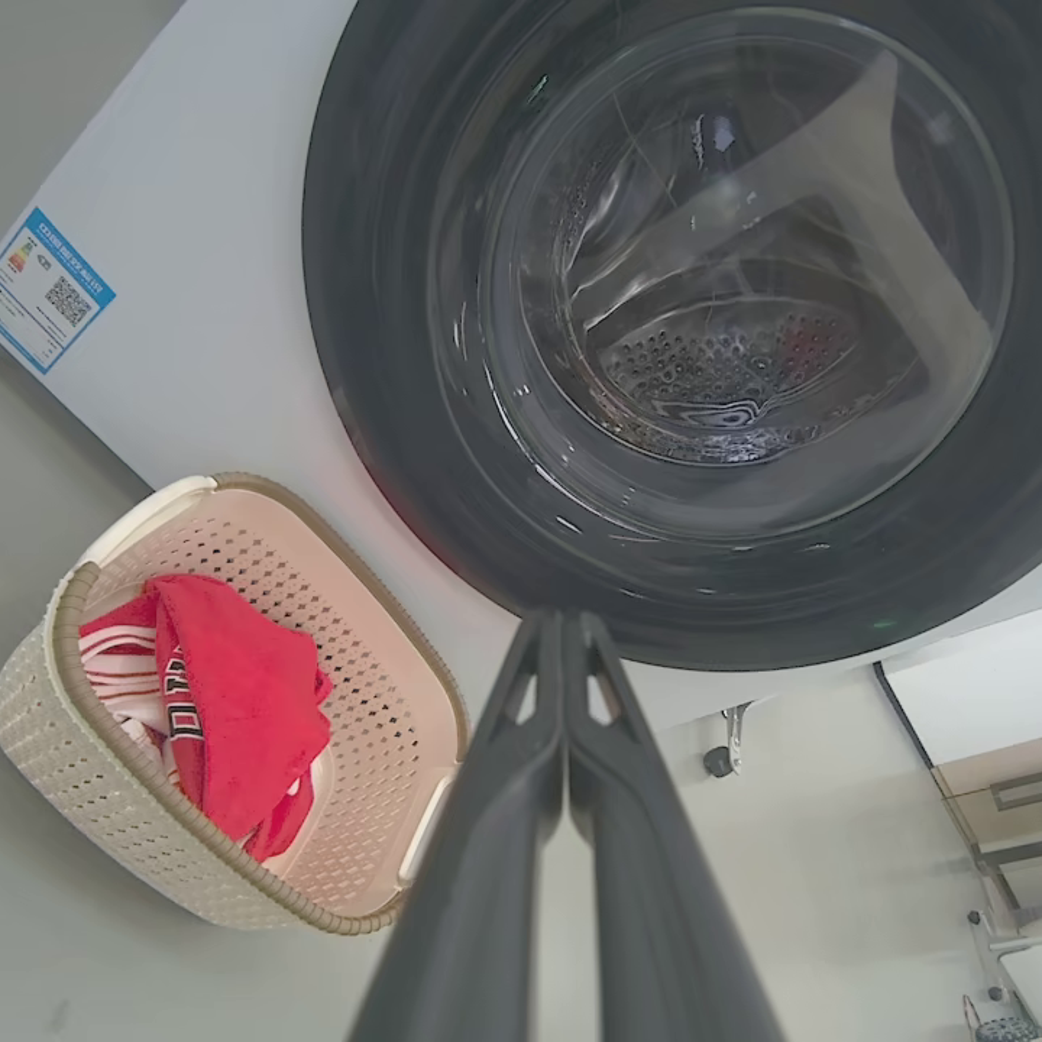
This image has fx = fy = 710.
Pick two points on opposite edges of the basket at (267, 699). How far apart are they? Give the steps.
Actual size: about 22.6 cm
Opposite edges: (131, 872), (368, 572)
Size in pixels = sqrt((368 - 131)^2 + (872 - 572)^2) = 382 px
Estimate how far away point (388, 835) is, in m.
0.475
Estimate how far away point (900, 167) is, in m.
0.354
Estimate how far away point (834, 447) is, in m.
0.438
